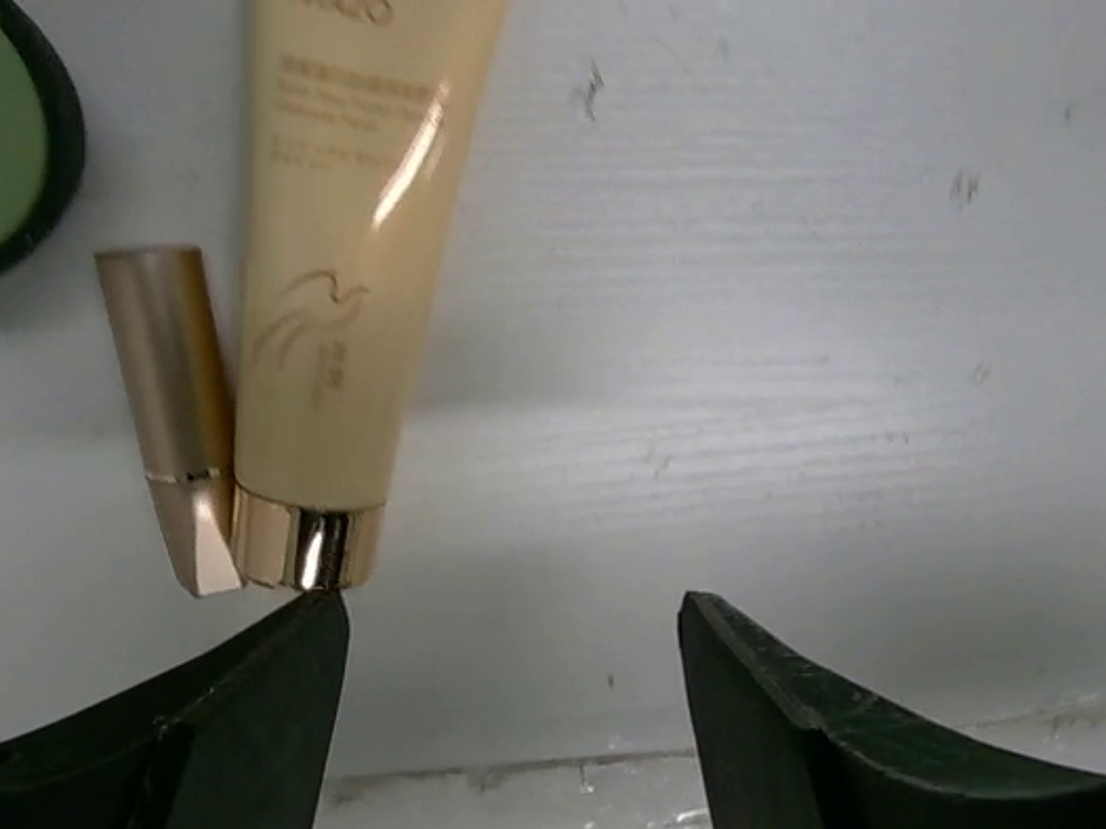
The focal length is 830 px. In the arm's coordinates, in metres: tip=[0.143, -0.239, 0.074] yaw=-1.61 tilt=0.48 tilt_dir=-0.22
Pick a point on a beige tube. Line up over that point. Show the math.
Beige tube: pixel (366, 85)
Going straight down, the gripper lands at: (497, 477)
Error right in the image: about -0.022 m
Error up in the image: about 0.088 m
Image right, in the arm's axes = (cos(yaw), sin(yaw)) = (cos(-1.61), sin(-1.61)) = (-0.039, -0.999)
Image up, in the arm's axes = (-sin(yaw), cos(yaw)) = (0.999, -0.039)
Move = error right * image right + error up * image up = -0.022 * (-0.039, -0.999) + 0.088 * (0.999, -0.039) = (0.089, 0.019) m
Target = tip + move = (0.143, -0.239) + (0.089, 0.019) = (0.232, -0.220) m
Distance to move = sqrt(0.089^2 + 0.019^2) = 0.091 m
Lined up to begin with (within 0.02 m)? 0.091 >= 0.02, so no
